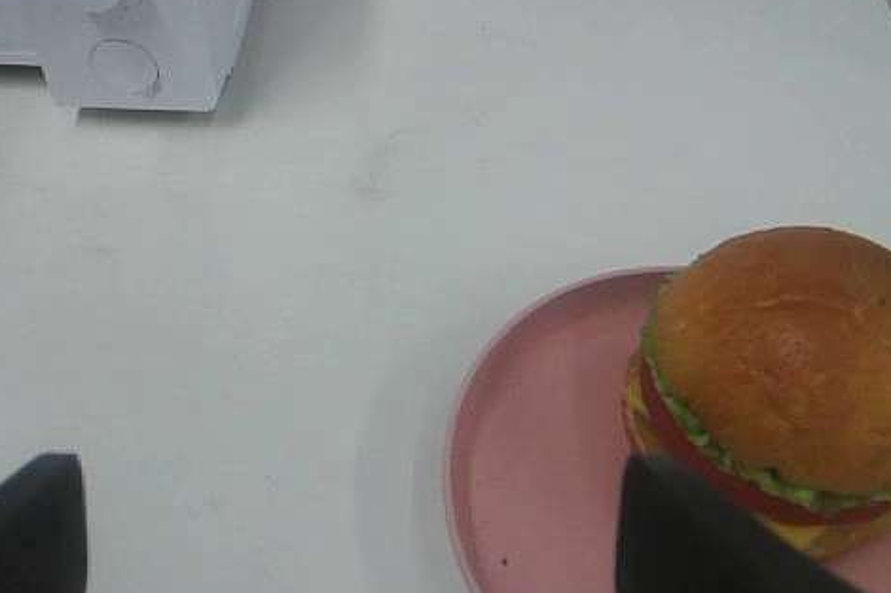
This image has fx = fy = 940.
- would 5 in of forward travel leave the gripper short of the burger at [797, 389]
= yes
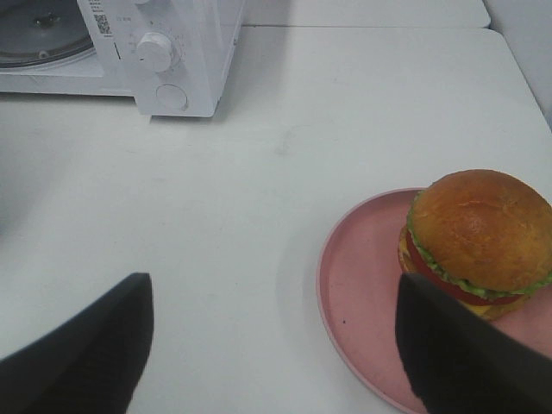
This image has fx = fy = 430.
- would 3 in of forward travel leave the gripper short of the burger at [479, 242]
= yes
